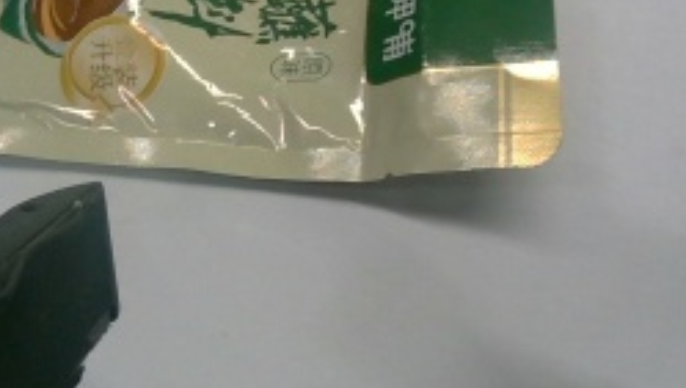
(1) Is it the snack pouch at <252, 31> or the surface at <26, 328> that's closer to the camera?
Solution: surface at <26, 328>
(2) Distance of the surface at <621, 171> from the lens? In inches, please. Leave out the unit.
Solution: 6.4
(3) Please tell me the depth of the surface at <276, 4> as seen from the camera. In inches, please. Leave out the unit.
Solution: 7.0
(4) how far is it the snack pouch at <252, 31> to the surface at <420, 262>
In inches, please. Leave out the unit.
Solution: 3.2
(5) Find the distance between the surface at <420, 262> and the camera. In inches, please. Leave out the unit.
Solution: 6.1
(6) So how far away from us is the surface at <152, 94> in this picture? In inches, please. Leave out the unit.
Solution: 6.6
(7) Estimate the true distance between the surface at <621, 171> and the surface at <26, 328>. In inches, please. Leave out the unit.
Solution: 5.8
